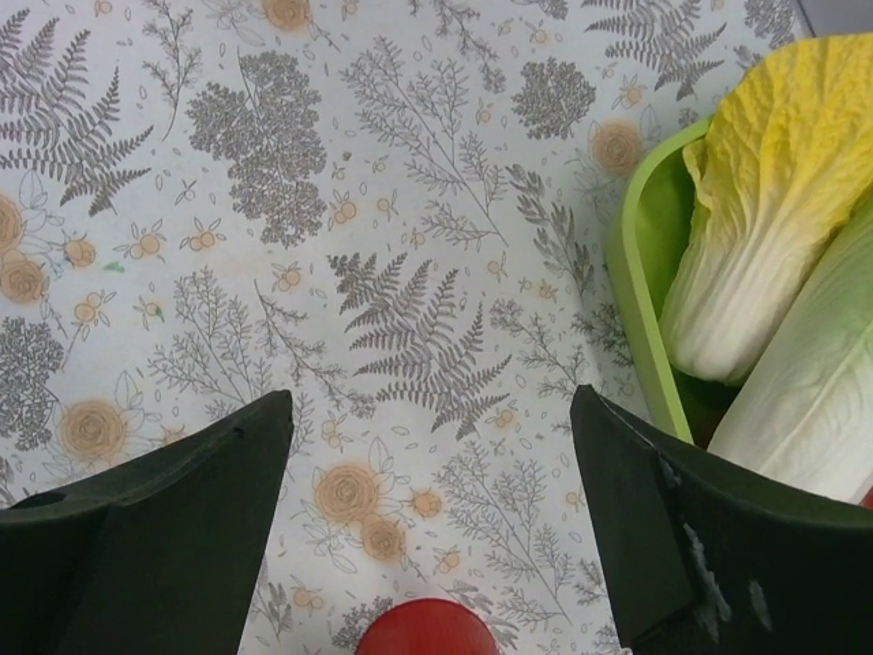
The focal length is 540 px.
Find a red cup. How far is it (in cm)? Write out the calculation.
Location: (426, 627)
Endpoints: (370, 627), (486, 627)
Size in the image = 486 - 370 = 116 px
Actual size ≈ 8.1 cm
Distance from the camera = focal length * actual size / size in the image = 540 * 8.1 / 116 = 37.7 cm
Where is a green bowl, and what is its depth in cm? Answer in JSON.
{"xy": [632, 242], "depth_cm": 31.0}
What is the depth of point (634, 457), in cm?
10.3
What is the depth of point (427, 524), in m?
0.378
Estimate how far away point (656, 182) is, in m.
0.385
